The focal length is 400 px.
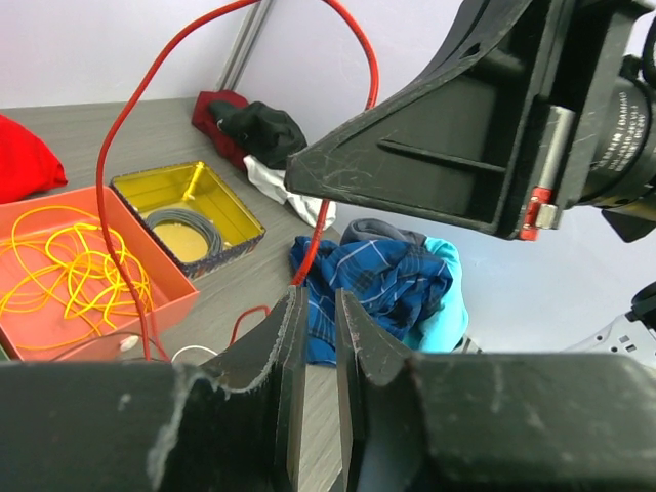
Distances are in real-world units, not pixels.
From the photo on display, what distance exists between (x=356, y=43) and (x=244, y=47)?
25.6cm

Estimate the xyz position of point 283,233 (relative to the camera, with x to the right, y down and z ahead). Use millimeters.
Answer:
(-84, -28, 745)

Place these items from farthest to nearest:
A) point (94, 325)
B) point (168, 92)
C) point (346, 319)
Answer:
point (168, 92), point (94, 325), point (346, 319)

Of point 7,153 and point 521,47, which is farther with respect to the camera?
point 7,153

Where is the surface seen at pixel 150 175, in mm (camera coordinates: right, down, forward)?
(-264, -107, 591)

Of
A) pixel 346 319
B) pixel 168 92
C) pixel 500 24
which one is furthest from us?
pixel 168 92

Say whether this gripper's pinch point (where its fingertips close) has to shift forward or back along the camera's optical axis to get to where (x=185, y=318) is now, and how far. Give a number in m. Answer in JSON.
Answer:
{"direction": "forward", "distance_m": 0.376}

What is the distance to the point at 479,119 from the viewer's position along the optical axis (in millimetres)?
156

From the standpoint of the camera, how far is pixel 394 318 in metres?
0.64

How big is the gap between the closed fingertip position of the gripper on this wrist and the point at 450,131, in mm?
80

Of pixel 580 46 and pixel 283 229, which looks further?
pixel 283 229

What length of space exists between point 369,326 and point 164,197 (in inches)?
24.21

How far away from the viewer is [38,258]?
0.47 metres

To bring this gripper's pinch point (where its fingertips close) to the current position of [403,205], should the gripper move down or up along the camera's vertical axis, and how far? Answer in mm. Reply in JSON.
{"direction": "up", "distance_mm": 34}

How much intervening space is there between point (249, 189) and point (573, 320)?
25.50 inches

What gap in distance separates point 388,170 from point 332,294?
48.7 cm

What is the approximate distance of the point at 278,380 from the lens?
0.226ft

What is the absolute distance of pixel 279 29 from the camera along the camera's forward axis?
31.95 inches

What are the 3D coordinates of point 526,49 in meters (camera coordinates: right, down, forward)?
(0.073, -0.073, 0.147)

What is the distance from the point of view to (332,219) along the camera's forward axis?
838 millimetres

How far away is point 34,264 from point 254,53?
0.62m

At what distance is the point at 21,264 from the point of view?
45.3 cm

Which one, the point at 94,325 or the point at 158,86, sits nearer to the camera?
the point at 94,325

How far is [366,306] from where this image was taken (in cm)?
61.2

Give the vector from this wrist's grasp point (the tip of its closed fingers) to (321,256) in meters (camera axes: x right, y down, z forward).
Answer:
(-0.009, -0.005, 0.490)

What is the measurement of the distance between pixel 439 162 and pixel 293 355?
99 millimetres

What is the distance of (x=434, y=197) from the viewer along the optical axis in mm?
159
